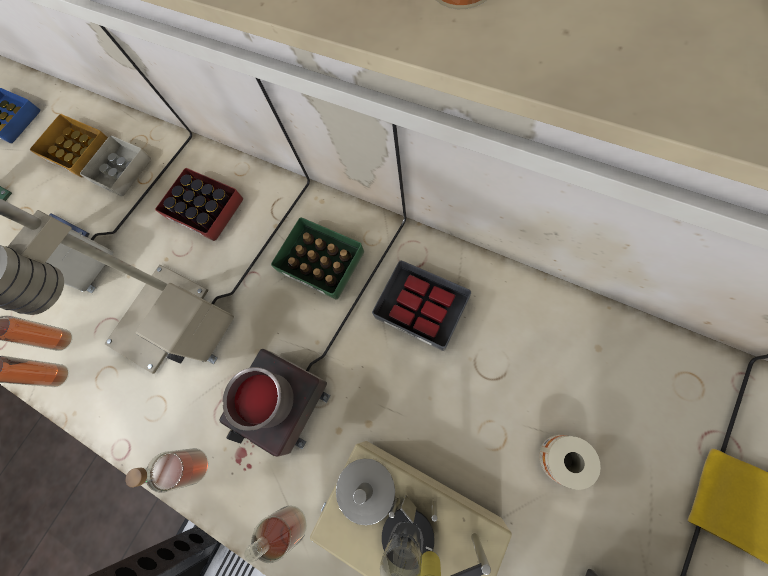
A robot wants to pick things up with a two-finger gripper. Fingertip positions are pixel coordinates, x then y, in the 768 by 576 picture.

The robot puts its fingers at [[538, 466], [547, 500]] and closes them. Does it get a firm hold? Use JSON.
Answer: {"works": false, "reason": "slips"}

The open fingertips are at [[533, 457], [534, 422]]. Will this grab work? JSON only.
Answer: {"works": false, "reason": "misses"}

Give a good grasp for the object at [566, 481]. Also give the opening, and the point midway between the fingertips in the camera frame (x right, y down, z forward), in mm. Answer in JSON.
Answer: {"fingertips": [[564, 490], [568, 463]], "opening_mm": 54, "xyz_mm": [379, 393, 815]}

